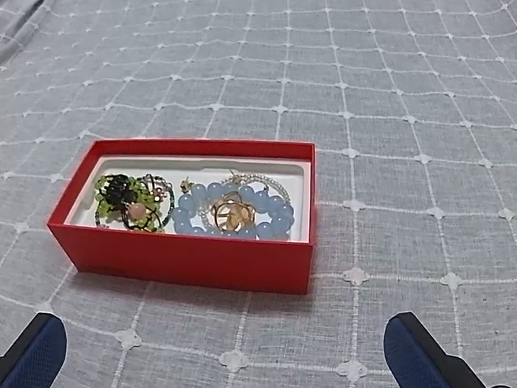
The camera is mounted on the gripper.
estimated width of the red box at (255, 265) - 11 cm
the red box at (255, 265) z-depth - 23 cm
